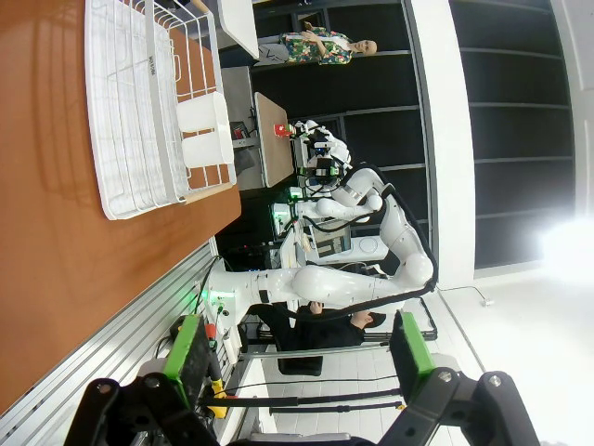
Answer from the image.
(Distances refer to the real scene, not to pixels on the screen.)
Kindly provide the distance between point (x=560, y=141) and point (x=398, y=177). 269 centimetres
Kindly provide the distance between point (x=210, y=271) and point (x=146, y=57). 70 centimetres
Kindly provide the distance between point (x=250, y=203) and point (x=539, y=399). 285 centimetres
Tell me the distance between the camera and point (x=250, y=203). 228 centimetres
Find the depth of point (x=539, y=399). 202 centimetres
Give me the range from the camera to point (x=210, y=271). 108 centimetres
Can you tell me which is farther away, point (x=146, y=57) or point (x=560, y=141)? Point (x=560, y=141)
